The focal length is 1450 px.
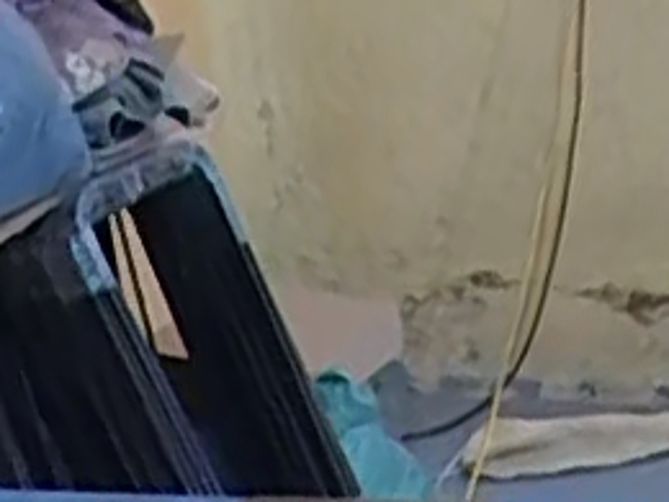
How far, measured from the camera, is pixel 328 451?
73.44 inches

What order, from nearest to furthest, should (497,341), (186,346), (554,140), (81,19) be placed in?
(81,19) → (186,346) → (554,140) → (497,341)

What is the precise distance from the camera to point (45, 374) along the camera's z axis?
65.79 inches

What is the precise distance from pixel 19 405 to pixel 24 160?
13.81 inches

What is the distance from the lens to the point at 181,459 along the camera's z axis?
164.5 centimetres

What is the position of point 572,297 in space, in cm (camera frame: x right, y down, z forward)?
(43.8, 8.5, 265.9)

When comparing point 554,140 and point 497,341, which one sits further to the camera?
point 497,341

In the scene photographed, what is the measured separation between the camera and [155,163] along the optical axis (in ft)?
5.590

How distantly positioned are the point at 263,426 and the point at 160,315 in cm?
22.3

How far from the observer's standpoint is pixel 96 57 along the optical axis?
1.624 m

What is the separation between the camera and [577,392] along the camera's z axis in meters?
2.752

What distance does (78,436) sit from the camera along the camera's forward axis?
1.692m

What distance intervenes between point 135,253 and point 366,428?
41.9 cm

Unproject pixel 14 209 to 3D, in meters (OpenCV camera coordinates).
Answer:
(-0.313, -0.040, 1.420)

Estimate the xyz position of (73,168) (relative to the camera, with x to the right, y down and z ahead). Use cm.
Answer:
(-27.7, -8.7, 154.0)

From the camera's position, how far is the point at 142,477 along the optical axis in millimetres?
1677

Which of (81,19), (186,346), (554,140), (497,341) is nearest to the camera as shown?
(81,19)

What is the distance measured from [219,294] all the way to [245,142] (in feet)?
3.047

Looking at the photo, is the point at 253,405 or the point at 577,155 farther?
the point at 577,155

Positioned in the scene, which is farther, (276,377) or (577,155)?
(577,155)

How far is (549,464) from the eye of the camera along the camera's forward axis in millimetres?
2518

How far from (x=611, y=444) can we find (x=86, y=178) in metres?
1.304

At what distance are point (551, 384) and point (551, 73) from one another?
0.709m
